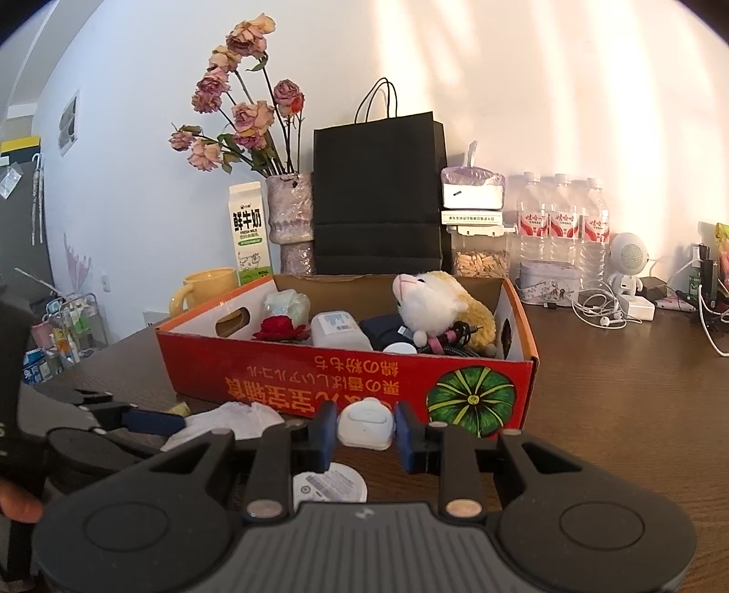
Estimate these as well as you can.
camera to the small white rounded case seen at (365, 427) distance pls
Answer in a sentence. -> The estimated depth of the small white rounded case seen at (365, 427) from the camera is 5.0 in.
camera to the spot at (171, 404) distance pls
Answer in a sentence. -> The estimated depth of the spot at (171, 404) from the camera is 11.7 in.
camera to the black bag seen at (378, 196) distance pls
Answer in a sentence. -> The estimated depth of the black bag seen at (378, 196) from the camera is 23.0 in.
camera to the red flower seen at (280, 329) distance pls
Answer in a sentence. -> The estimated depth of the red flower seen at (280, 329) from the camera is 14.5 in.
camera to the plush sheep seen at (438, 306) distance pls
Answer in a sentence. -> The estimated depth of the plush sheep seen at (438, 306) from the camera is 10.8 in.
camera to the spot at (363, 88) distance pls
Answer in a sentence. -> The estimated depth of the spot at (363, 88) from the camera is 24.1 in.
